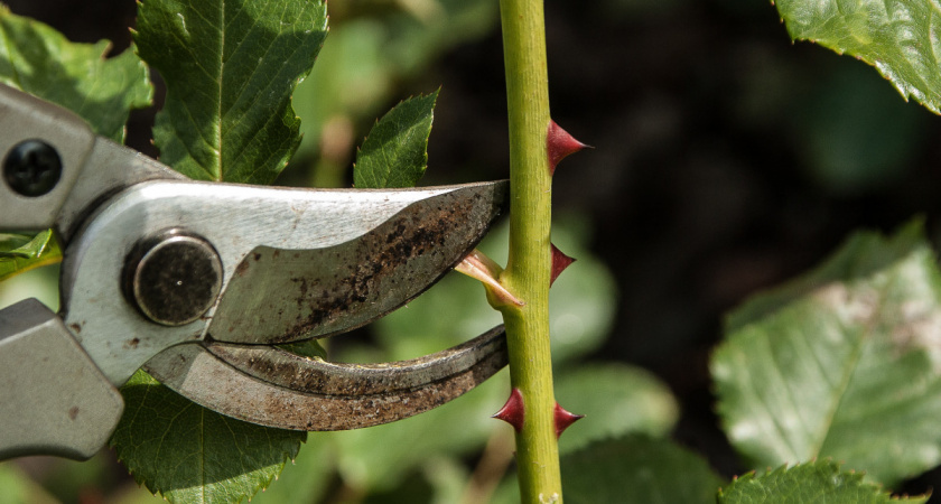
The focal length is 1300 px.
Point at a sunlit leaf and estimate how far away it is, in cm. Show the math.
Pixel: (397, 146)
Opposite edges: (365, 188), (436, 91)
Apparent size = √((436 - 365)² + (188 - 91)²) = 120 px
True size ≈ 2.0 cm
Depth = focal length · true size / apparent size = 1300 · 2.0 / 120 = 21.7 cm
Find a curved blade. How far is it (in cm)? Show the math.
Pixel: (323, 383)
Opposite edges: (155, 376), (504, 363)
Apparent size = √((504 - 155)² + (376 - 363)²) = 349 px
True size ≈ 5.8 cm
Depth = focal length · true size / apparent size = 1300 · 5.8 / 349 = 21.6 cm
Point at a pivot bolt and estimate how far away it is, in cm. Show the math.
Pixel: (173, 278)
Opposite edges: (124, 288), (221, 267)
Apparent size = √((221 - 124)² + (288 - 267)²) = 99 px
True size ≈ 1.5 cm
Depth = focal length · true size / apparent size = 1300 · 1.5 / 99 = 19.7 cm
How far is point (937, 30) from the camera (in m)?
0.215
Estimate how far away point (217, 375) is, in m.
0.211
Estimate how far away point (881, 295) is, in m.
0.298
